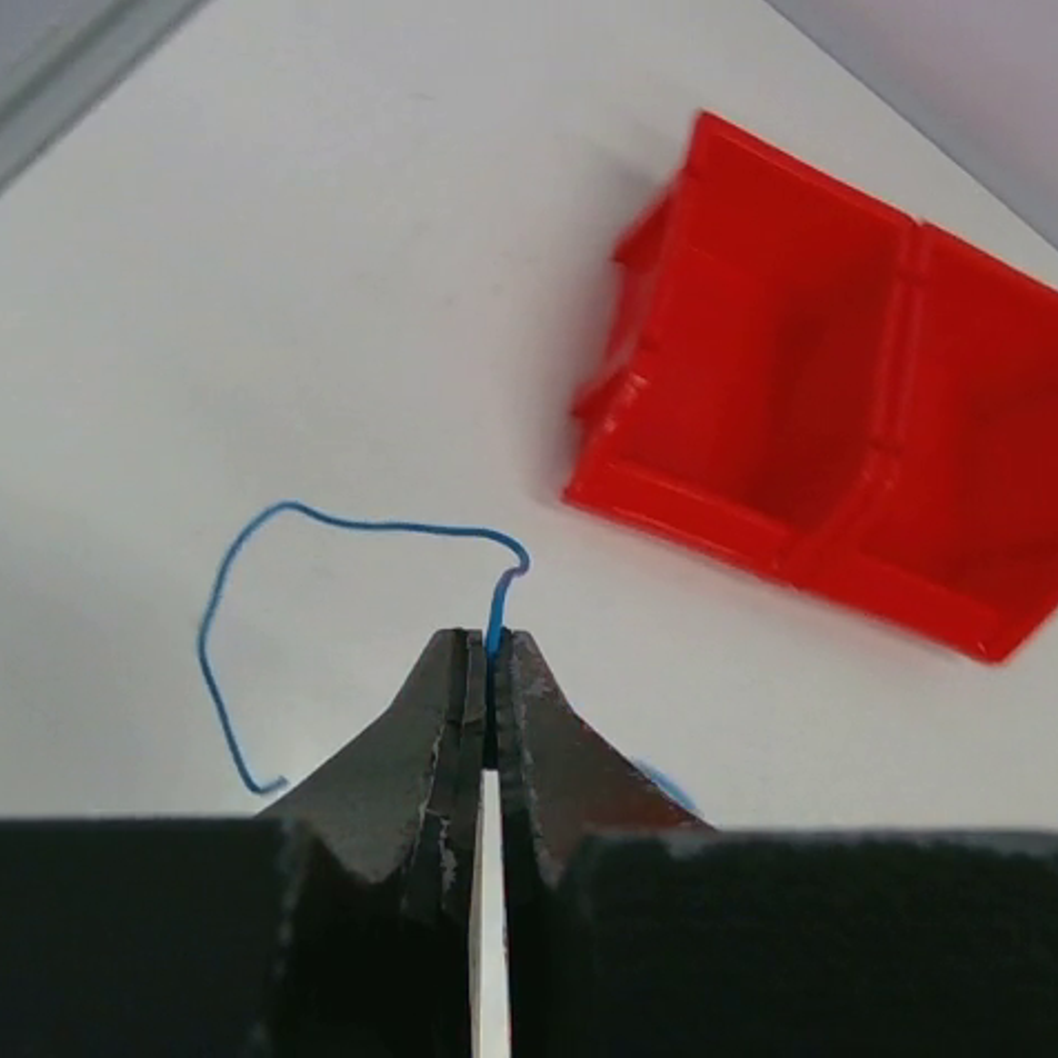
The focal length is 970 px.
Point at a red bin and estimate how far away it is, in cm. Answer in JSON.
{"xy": [841, 396], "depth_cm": 44.4}
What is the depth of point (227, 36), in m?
0.454
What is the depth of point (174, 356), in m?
0.410
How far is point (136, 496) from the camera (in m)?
0.391
